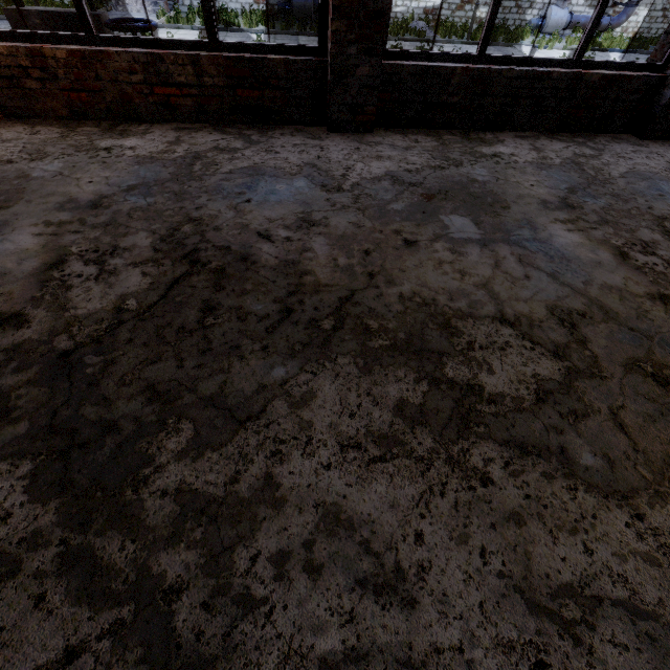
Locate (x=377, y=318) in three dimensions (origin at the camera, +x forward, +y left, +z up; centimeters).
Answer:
(223, -28, 11)

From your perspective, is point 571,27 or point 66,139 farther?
point 571,27

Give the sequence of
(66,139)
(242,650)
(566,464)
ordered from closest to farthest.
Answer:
(242,650)
(566,464)
(66,139)

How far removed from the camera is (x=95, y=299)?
2.20 m

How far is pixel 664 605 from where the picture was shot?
4.30ft

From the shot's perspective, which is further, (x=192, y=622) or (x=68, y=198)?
(x=68, y=198)

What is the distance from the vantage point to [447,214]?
3162 mm

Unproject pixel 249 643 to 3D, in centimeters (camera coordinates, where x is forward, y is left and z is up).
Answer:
(118, 30, -108)

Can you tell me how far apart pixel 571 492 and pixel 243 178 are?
3590 mm

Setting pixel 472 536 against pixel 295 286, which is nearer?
pixel 472 536

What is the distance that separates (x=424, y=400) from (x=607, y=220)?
296 centimetres

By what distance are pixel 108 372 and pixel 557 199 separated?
13.9 ft

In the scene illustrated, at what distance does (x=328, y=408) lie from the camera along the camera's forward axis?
1782 mm

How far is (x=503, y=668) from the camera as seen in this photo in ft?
3.84

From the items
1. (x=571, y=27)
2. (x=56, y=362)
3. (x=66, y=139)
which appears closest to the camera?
(x=56, y=362)

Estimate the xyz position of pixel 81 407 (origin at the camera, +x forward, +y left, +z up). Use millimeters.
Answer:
(1710, 1296, -371)

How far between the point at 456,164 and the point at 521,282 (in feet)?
6.78

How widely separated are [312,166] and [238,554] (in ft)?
11.7

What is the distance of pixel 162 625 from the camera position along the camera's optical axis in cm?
119

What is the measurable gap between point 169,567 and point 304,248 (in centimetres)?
215

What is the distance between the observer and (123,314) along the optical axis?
6.99 feet

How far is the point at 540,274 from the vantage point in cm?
263

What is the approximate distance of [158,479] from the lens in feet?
4.94
